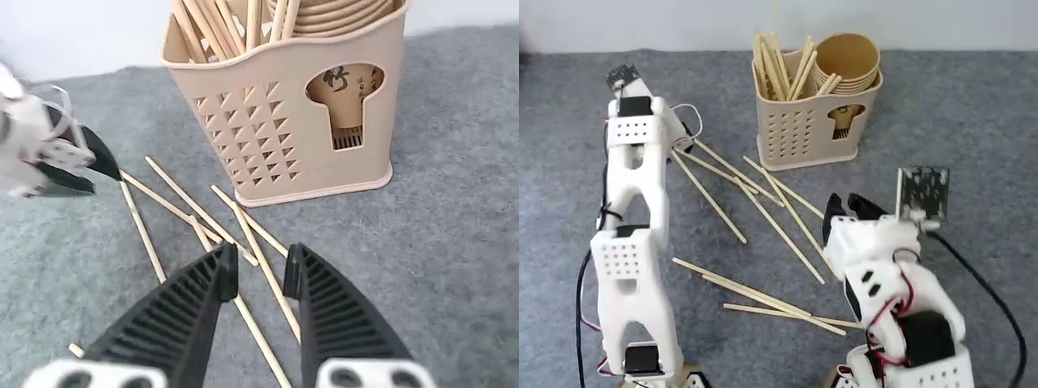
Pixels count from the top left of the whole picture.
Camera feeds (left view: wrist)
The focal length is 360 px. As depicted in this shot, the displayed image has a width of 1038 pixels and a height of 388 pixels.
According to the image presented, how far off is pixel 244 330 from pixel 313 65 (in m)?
0.19

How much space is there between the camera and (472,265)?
260mm

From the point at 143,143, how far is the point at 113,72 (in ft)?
0.57

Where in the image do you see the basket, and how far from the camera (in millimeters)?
[268,136], 264 millimeters

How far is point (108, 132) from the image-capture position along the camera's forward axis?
45.0cm

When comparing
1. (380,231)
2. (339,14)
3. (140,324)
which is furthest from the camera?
(380,231)

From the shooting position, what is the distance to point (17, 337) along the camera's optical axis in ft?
1.03

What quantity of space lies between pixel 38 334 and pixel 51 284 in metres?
0.04

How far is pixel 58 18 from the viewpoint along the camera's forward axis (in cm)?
46.1

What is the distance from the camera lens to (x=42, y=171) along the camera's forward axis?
0.28 m

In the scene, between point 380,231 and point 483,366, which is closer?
point 483,366

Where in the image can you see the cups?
(350,14)

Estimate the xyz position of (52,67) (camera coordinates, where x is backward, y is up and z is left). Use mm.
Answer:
(-528, 184, 309)

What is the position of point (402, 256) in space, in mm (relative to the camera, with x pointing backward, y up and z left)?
(-276, -47, -102)

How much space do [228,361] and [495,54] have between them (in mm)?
383

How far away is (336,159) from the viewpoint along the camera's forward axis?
289mm

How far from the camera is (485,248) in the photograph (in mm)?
265

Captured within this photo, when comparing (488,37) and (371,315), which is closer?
(371,315)

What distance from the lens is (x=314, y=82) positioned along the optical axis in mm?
230
